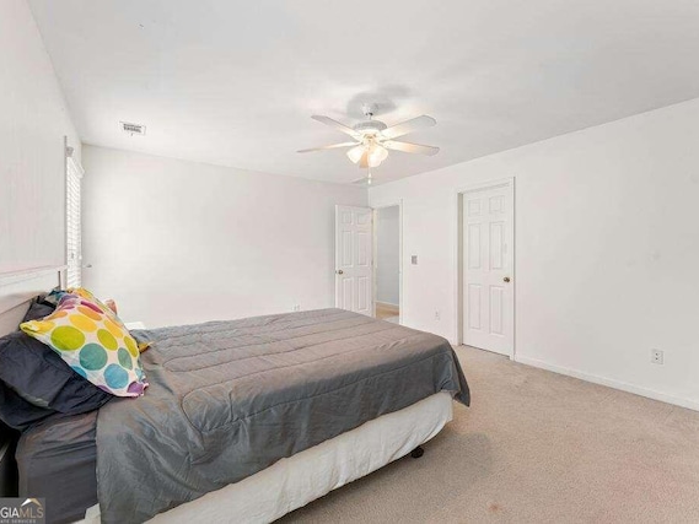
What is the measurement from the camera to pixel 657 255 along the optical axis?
8.70ft

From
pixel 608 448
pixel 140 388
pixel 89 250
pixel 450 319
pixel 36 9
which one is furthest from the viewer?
pixel 450 319

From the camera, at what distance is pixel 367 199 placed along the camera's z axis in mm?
5737

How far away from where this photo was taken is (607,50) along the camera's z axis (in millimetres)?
1876

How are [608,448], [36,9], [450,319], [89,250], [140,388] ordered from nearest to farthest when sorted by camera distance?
[140,388] → [36,9] → [608,448] → [89,250] → [450,319]

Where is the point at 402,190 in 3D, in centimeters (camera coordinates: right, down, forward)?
(82, -111, 507)

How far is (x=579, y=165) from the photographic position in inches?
122

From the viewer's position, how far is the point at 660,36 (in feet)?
5.72

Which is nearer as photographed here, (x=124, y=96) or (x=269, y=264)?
(x=124, y=96)

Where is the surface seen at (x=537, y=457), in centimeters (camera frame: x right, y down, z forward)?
(116, 120, 199)

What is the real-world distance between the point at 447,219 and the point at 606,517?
3358mm

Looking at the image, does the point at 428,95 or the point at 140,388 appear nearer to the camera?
the point at 140,388

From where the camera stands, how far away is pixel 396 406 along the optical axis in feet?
6.02

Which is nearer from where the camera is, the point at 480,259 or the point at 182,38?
the point at 182,38

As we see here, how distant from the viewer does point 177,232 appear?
4.03m

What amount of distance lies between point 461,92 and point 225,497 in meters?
2.75

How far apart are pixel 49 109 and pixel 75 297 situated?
50.8 inches

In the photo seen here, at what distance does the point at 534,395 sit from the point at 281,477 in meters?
2.32

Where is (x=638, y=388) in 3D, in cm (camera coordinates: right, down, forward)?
(249, 109, 276)

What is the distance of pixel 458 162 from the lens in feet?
13.6

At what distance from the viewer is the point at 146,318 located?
3.87 m

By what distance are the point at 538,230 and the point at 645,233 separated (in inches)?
34.8

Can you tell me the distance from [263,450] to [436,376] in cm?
112
